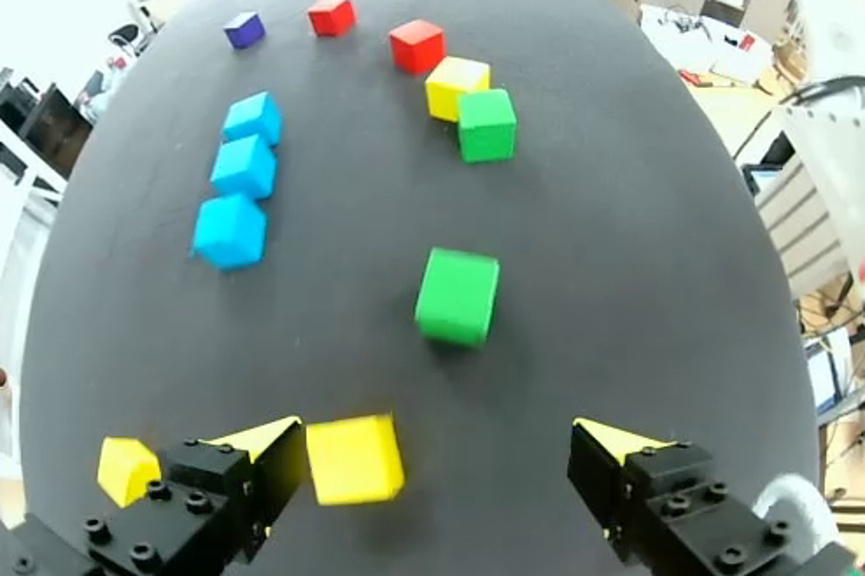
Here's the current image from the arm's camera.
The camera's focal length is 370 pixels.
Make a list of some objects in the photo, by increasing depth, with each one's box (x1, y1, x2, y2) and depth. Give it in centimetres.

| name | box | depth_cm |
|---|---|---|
| yellow cube | [306, 415, 404, 506] | 12.7 |
| green cube | [415, 249, 499, 345] | 14.7 |
| blue cube | [193, 194, 266, 270] | 17.0 |
| green cube | [459, 89, 517, 163] | 18.0 |
| blue cube | [210, 135, 277, 200] | 18.6 |
| yellow cube | [425, 56, 490, 123] | 19.4 |
| blue cube | [222, 91, 284, 145] | 20.2 |
| red cube | [389, 19, 447, 75] | 21.7 |
| purple cube | [224, 12, 266, 49] | 27.7 |

